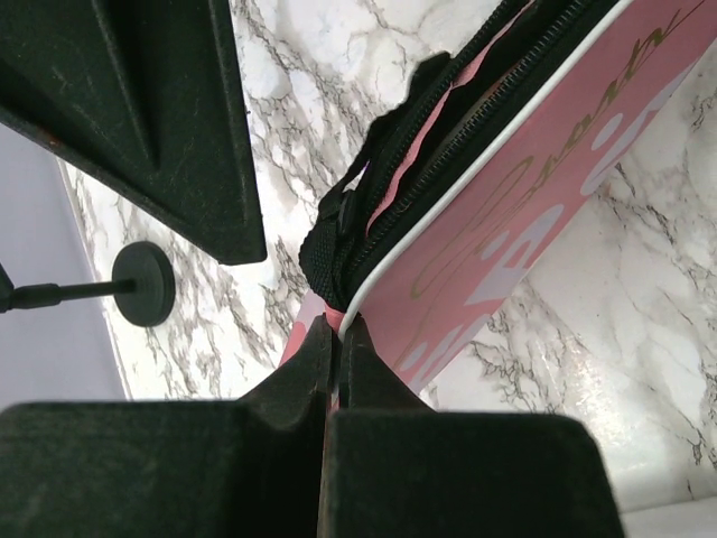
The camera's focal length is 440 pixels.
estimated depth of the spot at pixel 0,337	52.4 centimetres
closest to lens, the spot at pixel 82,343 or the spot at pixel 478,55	the spot at pixel 478,55
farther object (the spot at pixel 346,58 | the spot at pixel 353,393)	the spot at pixel 346,58
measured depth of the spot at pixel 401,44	37.2 centimetres
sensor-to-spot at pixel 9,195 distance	58.6 centimetres
